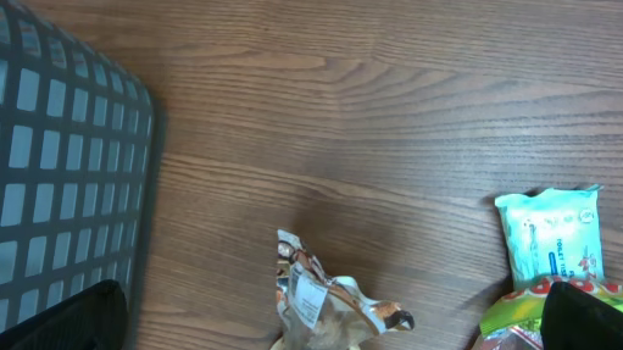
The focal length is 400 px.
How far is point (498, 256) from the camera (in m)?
0.363
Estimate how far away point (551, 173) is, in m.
0.359
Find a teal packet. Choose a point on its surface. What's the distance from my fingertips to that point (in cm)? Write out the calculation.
Where the fingertips would meet: pixel (324, 304), depth ≈ 9.5 cm
Teal packet: pixel (551, 231), depth ≈ 32.4 cm
Forward = object depth - fingertip depth = 32.4 - 9.5 = 22.9 cm
Right of the fingertips ≈ 18.5 cm
Down from the fingertips ≈ 2.1 cm
Distance = sqrt(forward^2 + right^2 + down^2) = sqrt(22.9^2 + 18.5^2 + 2.1^2) = 29.5 cm
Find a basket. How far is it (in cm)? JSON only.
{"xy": [21, 164], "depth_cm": 24.1}
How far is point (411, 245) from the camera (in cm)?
37.7
